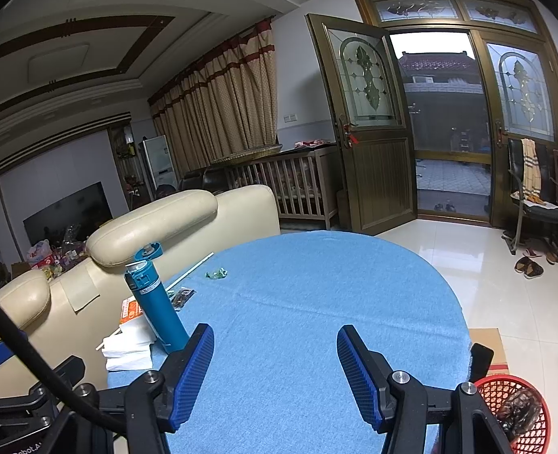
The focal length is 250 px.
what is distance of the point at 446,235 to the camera Roughly 6.5 ft from the viewpoint.
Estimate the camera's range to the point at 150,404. Close to 0.2 ft.
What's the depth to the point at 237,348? About 1.5 ft.
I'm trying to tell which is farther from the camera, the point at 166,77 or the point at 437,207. Farther: the point at 166,77
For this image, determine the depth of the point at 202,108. About 10.9 ft.
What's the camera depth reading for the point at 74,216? The depth is 9.2 ft.
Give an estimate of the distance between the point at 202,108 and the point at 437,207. My estimate is 11.3 ft.
